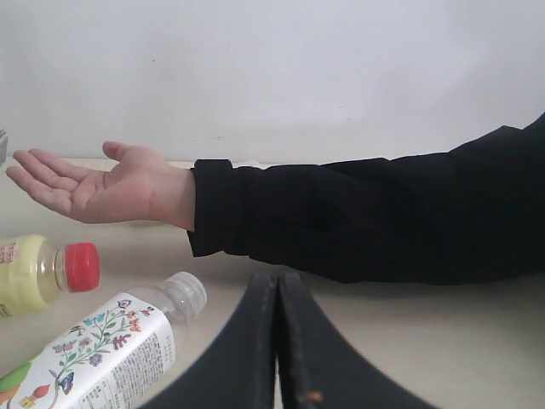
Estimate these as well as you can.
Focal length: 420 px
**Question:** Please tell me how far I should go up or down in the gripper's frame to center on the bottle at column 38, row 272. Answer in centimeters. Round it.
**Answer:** Move the gripper 10cm down.

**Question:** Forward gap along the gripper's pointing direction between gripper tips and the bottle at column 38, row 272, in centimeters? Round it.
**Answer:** Approx. 18cm.

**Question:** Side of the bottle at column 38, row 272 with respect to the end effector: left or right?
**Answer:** The answer is left.

